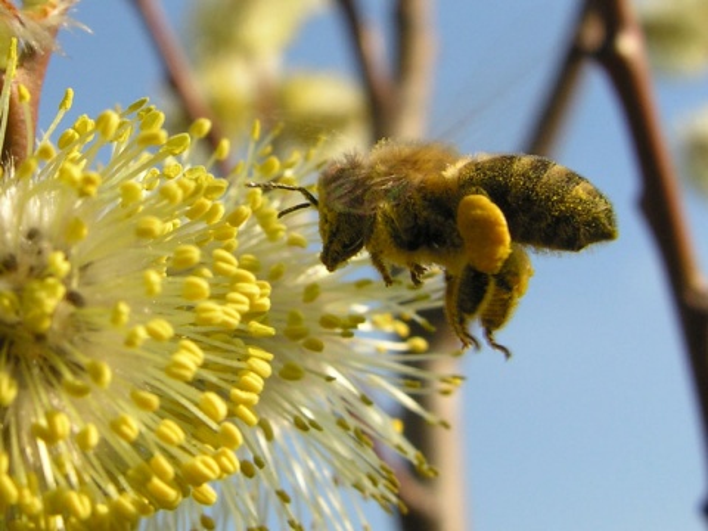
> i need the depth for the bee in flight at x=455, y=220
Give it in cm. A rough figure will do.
7 centimetres
